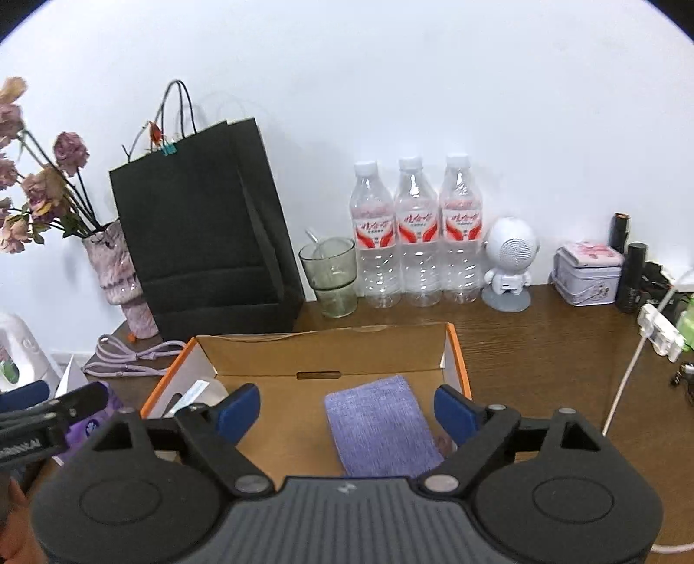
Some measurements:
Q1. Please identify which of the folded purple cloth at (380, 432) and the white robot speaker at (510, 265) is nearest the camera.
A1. the folded purple cloth

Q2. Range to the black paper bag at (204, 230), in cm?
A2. 41.3 cm

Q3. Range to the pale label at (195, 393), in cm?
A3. 31.9 cm

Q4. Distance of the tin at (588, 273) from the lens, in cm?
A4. 39.4 cm

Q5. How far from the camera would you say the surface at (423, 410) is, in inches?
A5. 13.0 in

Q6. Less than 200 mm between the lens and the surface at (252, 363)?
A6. no

